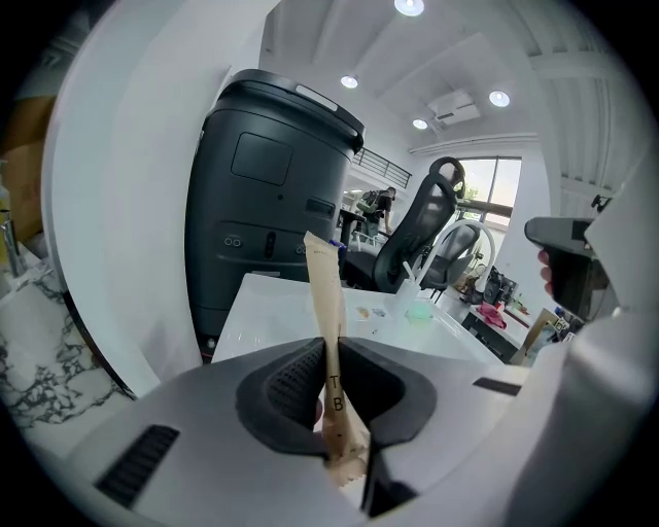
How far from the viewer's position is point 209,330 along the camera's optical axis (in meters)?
0.481

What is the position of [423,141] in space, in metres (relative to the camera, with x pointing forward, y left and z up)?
(4.870, -3.830, 5.033)

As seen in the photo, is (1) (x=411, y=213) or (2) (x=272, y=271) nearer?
(2) (x=272, y=271)

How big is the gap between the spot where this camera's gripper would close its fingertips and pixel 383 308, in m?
0.390

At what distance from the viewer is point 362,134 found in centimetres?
44.7

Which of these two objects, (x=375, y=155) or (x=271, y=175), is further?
(x=375, y=155)

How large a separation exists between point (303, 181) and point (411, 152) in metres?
7.456

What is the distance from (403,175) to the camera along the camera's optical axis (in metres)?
5.876

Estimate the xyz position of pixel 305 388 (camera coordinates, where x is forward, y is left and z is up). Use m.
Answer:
(0.079, 0.016, -0.077)

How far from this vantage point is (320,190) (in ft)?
1.634

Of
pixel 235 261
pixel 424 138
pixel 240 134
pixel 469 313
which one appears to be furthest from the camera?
pixel 424 138

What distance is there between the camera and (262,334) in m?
0.239

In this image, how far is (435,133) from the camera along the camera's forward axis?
170.24 inches

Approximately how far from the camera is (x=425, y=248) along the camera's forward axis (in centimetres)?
77.5

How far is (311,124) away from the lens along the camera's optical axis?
379 millimetres

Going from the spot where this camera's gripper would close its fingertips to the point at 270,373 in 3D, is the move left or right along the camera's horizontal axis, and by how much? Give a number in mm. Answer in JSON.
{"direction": "left", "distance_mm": 36}

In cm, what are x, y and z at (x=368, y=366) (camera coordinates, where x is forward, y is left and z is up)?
(7.4, -2.0, -5.6)

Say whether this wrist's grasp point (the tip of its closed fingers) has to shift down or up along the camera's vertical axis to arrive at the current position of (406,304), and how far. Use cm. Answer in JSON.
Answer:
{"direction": "down", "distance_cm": 7.3}

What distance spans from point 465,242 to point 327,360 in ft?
4.628

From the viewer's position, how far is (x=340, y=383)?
0.309ft

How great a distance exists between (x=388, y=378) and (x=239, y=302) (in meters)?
0.301

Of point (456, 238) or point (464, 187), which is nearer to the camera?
point (464, 187)

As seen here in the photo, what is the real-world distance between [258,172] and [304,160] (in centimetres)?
14.3

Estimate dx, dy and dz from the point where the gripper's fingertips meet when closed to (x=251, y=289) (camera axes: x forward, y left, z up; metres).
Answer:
(0.214, 0.185, -0.007)

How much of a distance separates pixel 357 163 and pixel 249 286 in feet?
21.635

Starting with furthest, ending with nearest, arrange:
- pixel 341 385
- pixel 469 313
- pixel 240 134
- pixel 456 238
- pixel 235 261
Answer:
pixel 456 238 → pixel 469 313 → pixel 235 261 → pixel 240 134 → pixel 341 385

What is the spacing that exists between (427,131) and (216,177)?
25.429ft
